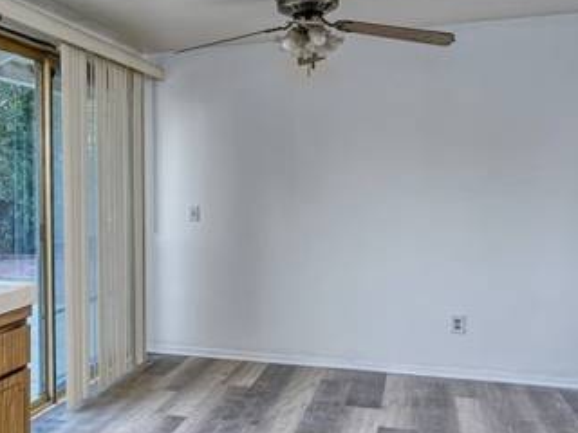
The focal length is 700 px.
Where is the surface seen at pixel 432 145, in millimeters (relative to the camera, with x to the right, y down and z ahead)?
(889, -474, 4901)

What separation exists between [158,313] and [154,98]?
65.2 inches

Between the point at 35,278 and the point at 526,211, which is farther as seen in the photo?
the point at 526,211

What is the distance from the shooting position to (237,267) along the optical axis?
517 cm

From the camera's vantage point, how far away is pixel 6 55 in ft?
11.4

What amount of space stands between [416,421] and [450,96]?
208 cm

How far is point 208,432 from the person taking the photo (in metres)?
3.67

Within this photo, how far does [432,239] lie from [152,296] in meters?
2.05

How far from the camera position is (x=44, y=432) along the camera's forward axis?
3490 millimetres

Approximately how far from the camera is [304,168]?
504 centimetres

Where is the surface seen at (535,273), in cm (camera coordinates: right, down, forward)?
(147, 35, 486)

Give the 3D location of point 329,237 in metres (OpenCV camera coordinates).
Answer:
(0.24, 0.14, 5.04)

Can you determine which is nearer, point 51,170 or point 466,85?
point 51,170

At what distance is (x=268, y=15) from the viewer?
418 cm

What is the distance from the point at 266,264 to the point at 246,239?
0.23 m

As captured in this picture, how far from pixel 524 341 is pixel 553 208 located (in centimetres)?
86

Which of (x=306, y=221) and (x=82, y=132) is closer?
(x=82, y=132)

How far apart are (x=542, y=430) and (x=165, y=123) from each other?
3.07 metres

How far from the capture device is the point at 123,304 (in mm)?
4576

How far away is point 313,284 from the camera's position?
16.7 ft

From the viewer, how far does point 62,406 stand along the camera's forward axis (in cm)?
390
